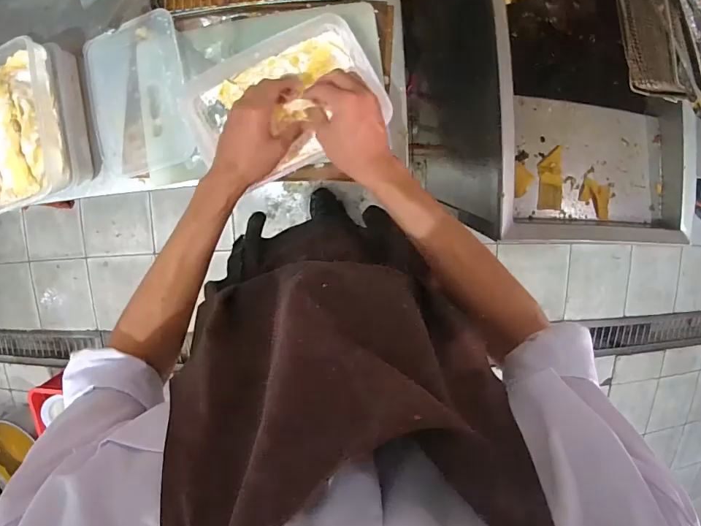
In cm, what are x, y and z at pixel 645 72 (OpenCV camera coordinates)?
(42.7, -27.5, 50.1)

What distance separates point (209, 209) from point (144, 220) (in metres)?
1.183

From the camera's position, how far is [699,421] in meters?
1.675

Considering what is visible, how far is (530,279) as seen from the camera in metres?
1.584

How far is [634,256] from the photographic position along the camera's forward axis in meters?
1.568

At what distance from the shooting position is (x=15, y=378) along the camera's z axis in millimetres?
1706

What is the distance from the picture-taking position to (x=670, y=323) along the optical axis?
5.355 feet

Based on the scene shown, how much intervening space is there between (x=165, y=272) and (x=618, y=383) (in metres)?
1.908

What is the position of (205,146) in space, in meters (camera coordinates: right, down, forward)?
(-0.200, -0.165, 0.593)

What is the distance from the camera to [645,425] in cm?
164.8

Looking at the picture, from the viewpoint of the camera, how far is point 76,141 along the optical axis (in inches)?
22.25

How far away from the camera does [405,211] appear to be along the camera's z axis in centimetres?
47.4

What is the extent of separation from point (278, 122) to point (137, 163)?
26.0 centimetres

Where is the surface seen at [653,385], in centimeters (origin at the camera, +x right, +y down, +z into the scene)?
(138.4, 52.5, 163.7)

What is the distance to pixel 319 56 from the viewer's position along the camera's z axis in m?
0.571
